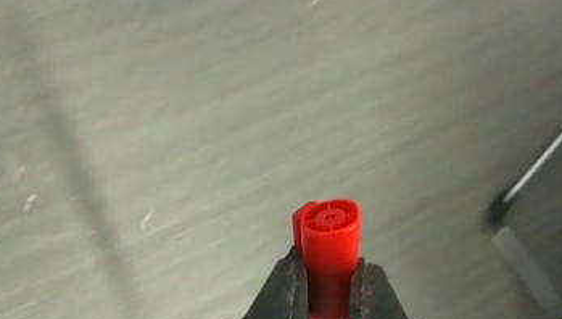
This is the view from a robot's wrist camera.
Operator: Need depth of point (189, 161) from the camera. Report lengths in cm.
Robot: Approx. 36.7 cm.
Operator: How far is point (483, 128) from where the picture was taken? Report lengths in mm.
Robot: Approx. 428 mm.
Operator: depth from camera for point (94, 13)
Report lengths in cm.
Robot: Approx. 34.5 cm.
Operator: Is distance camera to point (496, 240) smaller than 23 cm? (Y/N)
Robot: N.
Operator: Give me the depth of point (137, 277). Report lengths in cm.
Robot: Approx. 36.2 cm.
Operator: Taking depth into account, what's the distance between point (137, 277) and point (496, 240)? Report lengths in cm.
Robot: Approx. 22.6 cm.
